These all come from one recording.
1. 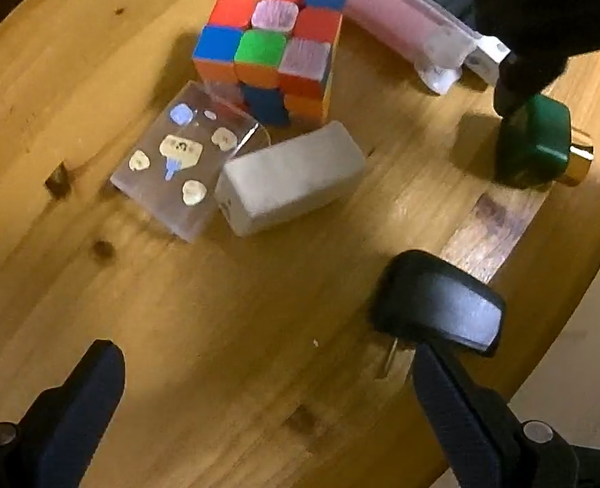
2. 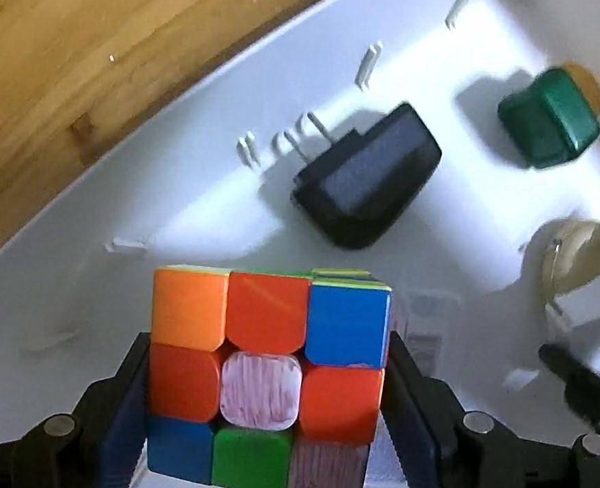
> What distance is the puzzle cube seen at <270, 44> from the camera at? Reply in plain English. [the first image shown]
Around 155 mm.
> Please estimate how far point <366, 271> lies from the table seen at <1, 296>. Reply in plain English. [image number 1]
Roughly 197 mm in a straight line.
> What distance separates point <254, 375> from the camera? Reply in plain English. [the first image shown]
Looks like 188 mm.
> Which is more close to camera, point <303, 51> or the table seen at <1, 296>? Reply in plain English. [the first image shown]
Point <303, 51> is closer to the camera.
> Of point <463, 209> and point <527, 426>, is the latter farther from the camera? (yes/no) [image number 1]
No
